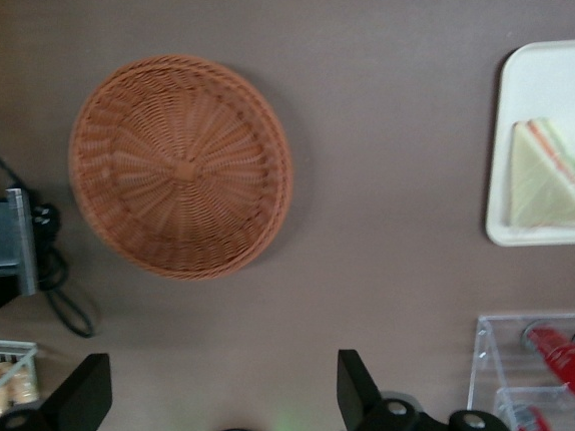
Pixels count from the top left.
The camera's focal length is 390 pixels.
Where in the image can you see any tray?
(548, 77)
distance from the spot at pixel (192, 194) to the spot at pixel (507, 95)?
43.9 cm
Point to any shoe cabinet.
Shoe cabinet not found
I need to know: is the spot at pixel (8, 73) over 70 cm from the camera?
No
